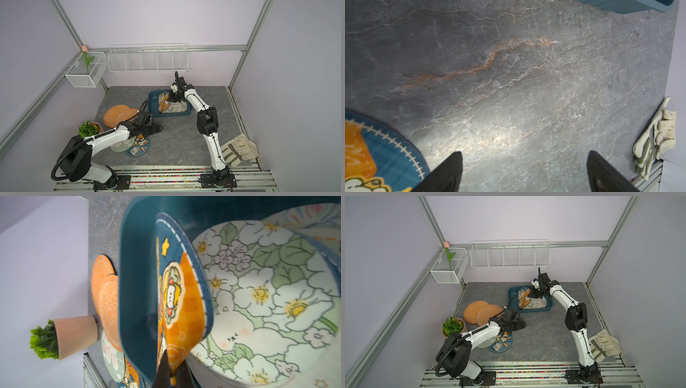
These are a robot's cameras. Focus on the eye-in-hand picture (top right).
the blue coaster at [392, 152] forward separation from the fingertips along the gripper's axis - 1.3 cm
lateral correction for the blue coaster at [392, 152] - left: 10.3 cm
